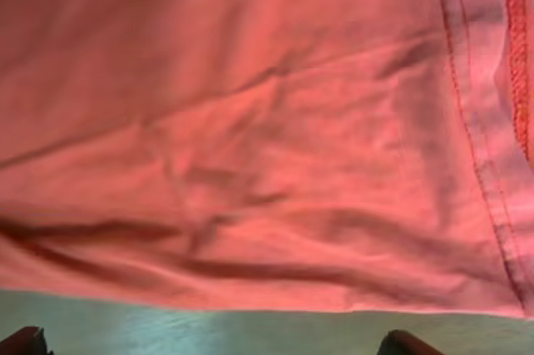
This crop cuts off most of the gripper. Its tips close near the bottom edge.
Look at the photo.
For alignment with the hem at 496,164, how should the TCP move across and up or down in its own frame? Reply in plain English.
116 mm to the right and 0 mm up, then it's aligned.

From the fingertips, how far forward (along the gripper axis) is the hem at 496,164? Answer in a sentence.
I'd say 103 mm.

